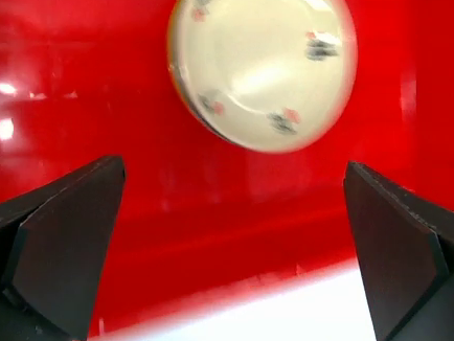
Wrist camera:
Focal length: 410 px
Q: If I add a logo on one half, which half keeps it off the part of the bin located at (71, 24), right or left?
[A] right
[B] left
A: A
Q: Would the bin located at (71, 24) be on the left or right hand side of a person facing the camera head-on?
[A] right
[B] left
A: A
